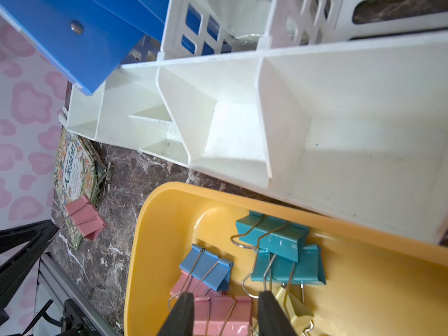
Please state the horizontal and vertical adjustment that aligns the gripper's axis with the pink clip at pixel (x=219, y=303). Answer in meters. Left by 0.004 meters, down by 0.080 meters.
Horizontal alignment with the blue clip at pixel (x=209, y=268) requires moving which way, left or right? Left.
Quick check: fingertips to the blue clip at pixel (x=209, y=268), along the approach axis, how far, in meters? 0.083 meters.
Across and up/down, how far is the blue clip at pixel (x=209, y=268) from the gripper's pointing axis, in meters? Left by 0.014 meters, down by 0.067 meters.
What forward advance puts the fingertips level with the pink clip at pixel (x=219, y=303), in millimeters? 58 millimeters.
